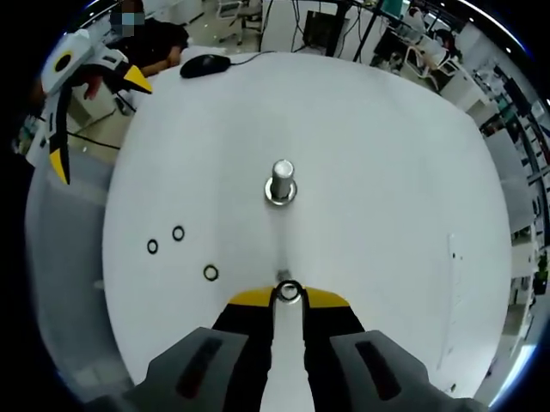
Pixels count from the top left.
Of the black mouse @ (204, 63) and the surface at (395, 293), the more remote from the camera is the black mouse @ (204, 63).
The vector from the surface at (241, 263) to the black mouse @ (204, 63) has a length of 36.7 cm.
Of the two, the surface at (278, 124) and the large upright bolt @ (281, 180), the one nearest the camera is the large upright bolt @ (281, 180).
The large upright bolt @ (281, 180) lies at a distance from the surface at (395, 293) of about 20.5 cm.
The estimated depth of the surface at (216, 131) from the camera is 23.0 cm.
